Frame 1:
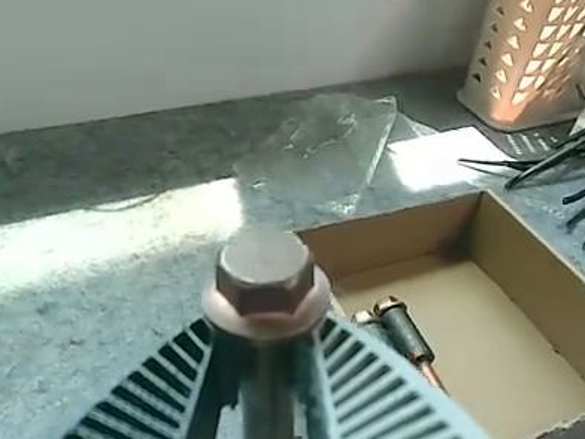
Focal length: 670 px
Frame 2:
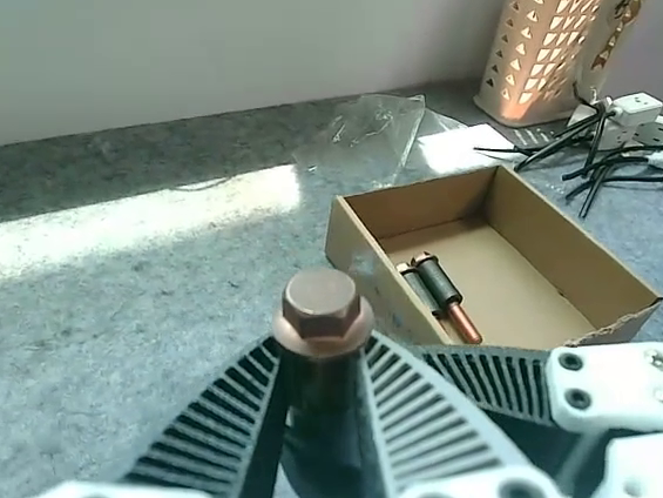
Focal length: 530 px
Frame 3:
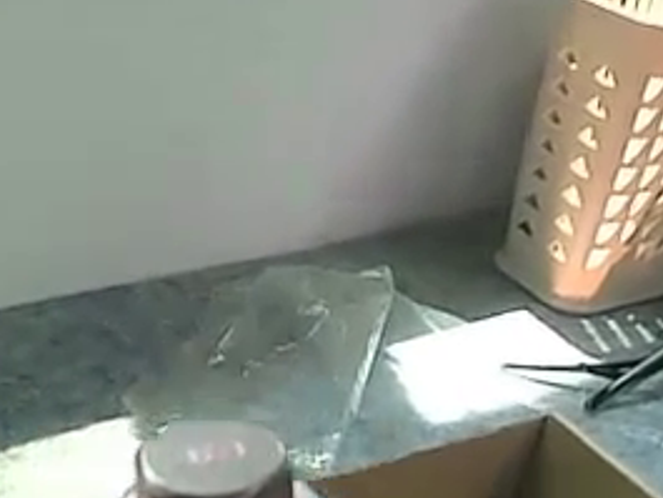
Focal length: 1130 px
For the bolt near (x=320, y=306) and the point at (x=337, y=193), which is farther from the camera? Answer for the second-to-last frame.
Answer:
The point at (x=337, y=193)
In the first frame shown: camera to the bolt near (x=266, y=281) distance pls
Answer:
0.107 m
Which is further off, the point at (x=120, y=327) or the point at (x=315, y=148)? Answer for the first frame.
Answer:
The point at (x=315, y=148)
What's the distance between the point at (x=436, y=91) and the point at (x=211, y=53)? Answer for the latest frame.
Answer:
0.154 m
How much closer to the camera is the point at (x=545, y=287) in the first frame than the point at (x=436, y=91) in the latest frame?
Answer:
0.243 m
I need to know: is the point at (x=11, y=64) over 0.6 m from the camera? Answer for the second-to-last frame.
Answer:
No
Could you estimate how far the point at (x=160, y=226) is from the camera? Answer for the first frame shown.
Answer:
0.437 m
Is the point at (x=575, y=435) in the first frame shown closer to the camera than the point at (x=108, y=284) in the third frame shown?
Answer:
Yes
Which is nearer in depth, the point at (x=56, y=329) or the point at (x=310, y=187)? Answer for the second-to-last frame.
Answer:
The point at (x=56, y=329)
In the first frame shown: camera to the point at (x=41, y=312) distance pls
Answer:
0.367 m
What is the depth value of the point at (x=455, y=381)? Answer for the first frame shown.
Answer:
0.375 m
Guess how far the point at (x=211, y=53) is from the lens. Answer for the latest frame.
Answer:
0.544 m
